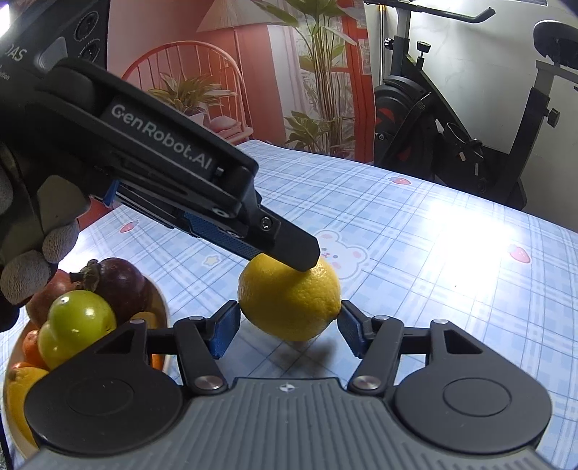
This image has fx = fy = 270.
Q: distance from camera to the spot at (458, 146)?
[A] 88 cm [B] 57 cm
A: B
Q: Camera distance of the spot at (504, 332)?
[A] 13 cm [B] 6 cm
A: A
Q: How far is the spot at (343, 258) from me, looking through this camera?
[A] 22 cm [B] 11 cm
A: A
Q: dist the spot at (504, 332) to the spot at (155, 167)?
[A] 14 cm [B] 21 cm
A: B
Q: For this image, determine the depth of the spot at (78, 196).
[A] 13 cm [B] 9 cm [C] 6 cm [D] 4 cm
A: B
